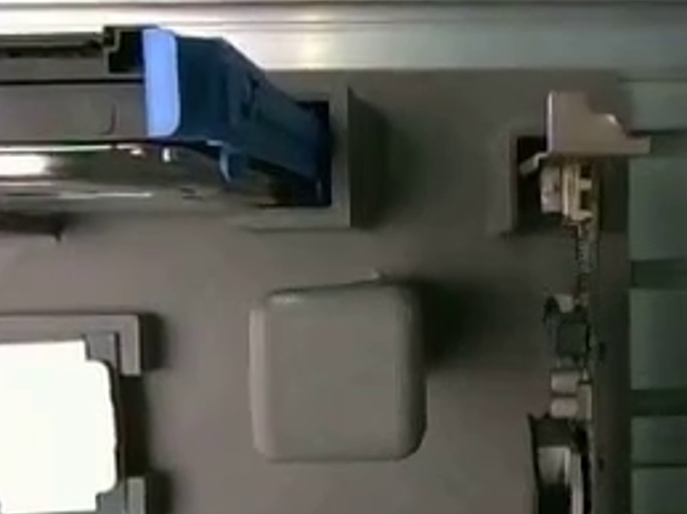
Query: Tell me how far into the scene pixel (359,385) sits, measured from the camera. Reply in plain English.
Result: Seen from the camera, pixel (359,385) lies at a depth of 17.6 centimeters.
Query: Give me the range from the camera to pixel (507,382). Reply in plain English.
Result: The camera is separated from pixel (507,382) by 31.1 centimeters.
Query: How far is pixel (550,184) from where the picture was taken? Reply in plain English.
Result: The camera sees pixel (550,184) at a depth of 24.9 centimeters.
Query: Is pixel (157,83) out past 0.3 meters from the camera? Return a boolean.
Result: False
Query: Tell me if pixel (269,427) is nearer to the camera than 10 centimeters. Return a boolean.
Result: False
